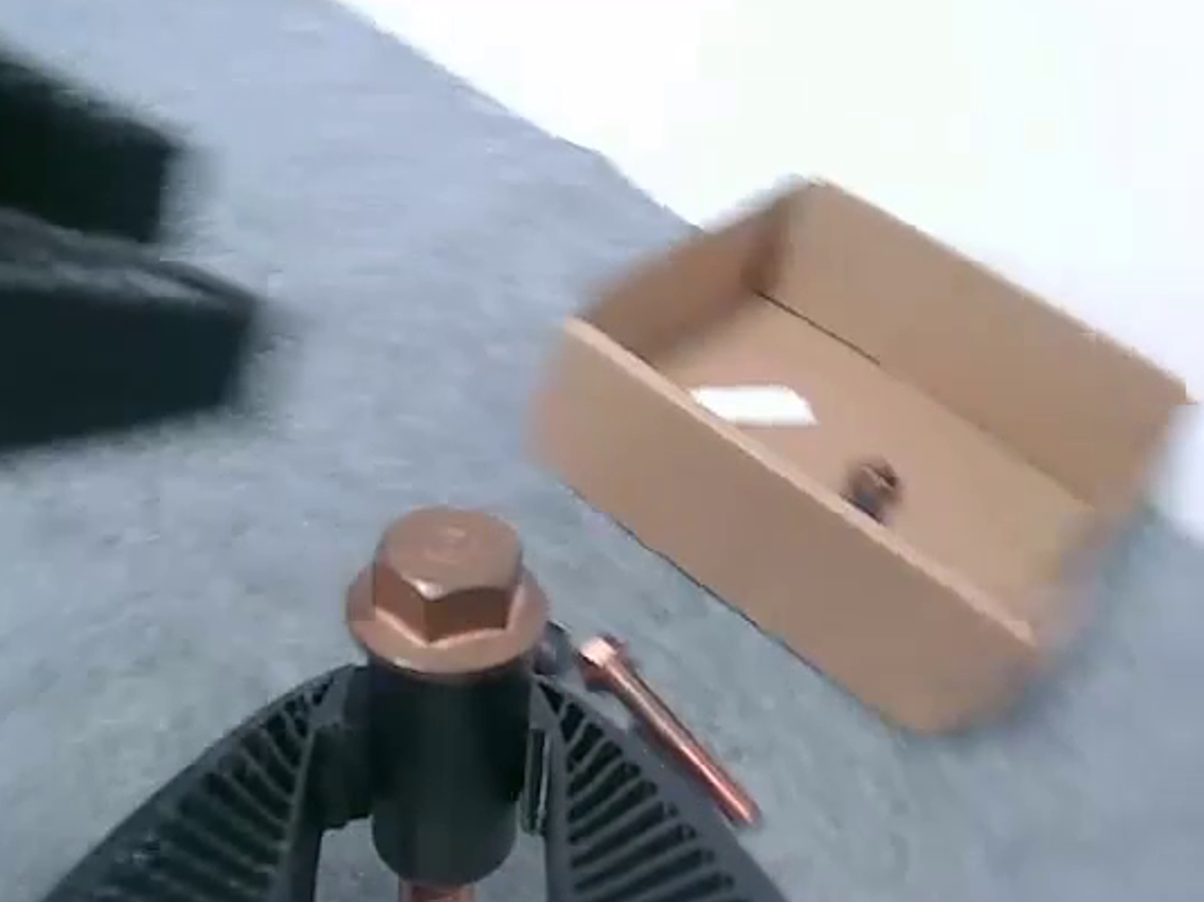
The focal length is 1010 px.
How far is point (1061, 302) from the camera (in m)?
0.450
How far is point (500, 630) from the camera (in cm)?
11.0
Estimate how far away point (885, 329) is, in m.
0.477
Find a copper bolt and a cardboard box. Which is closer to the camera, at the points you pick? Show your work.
Copper bolt: pixel (606, 669), depth ≈ 33.4 cm
Cardboard box: pixel (1020, 428), depth ≈ 45.8 cm
Depths: 33.4 < 45.8
Answer: copper bolt
